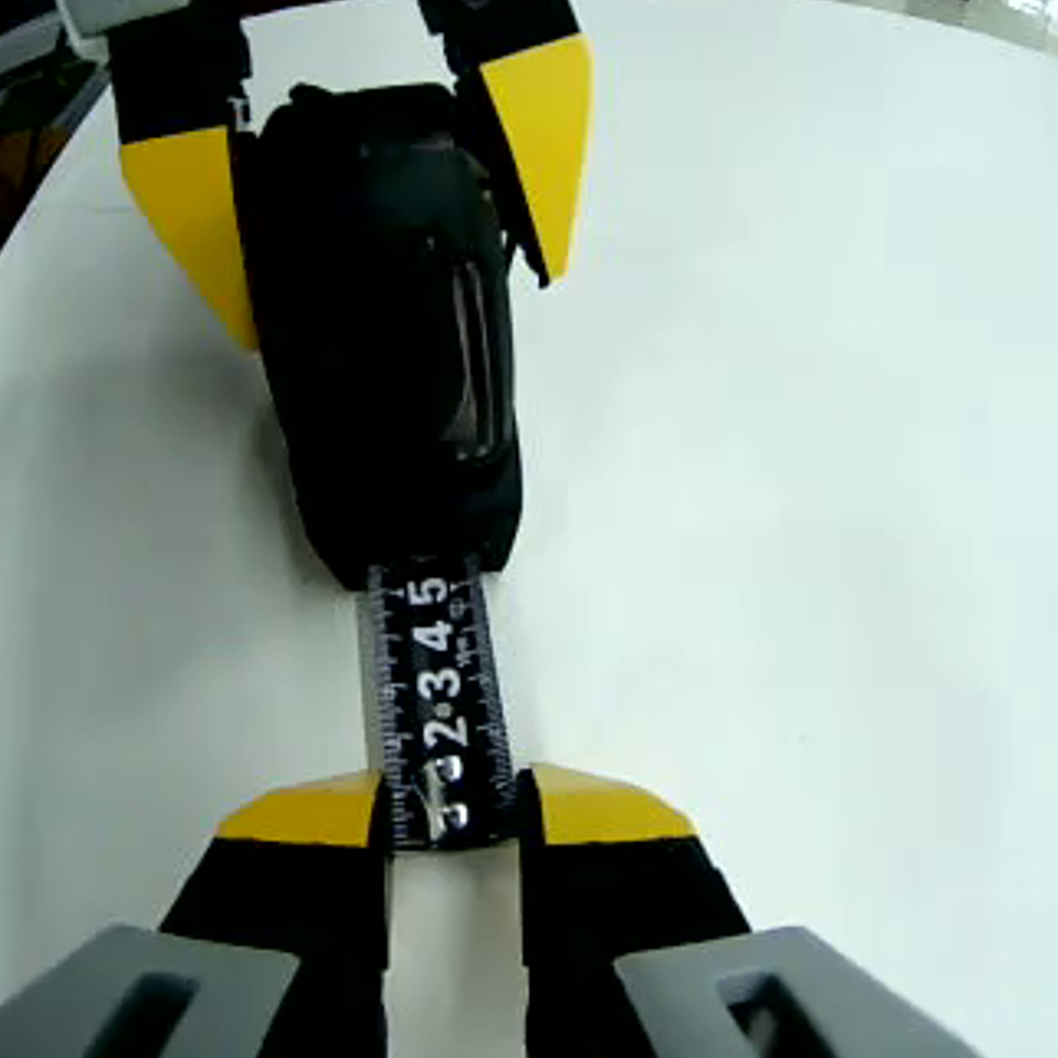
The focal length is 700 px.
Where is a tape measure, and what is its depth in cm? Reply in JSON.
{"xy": [435, 675], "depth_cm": 12.9}
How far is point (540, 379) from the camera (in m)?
0.19
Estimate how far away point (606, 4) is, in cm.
37.4
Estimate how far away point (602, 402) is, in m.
0.18
